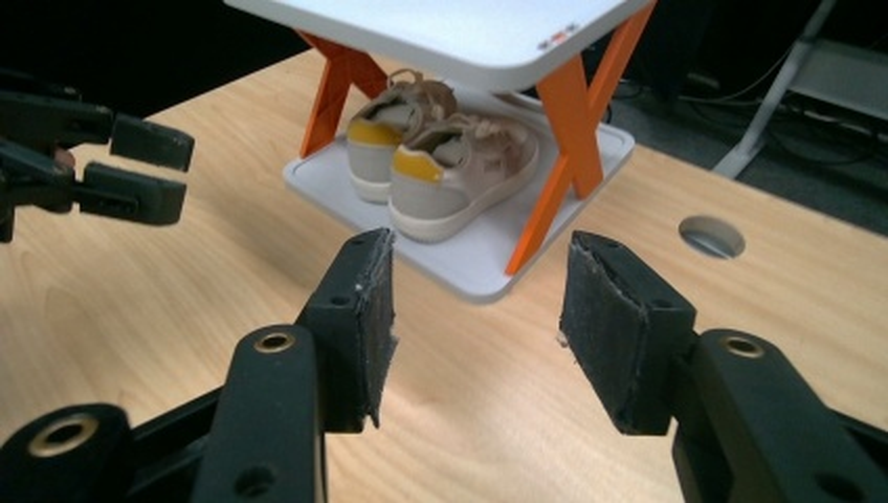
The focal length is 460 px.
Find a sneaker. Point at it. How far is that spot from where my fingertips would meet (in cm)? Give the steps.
Where the fingertips would meet: at (479, 277), depth ~ 11.2 cm
Sneaker: at (468, 162), depth ~ 32.7 cm
Ahead = object depth - fingertip depth = 32.7 - 11.2 = 21.5 cm
Right of the fingertips ~ 0.9 cm
Down from the fingertips ~ -7.0 cm
Total distance = sqrt(ahead**2 + right**2 + down**2) = sqrt(21.5**2 + 0.9**2 + (-7.0)**2) = 22.6 cm
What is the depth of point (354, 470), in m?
0.25
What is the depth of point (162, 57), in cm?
96.1
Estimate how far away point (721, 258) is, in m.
0.35
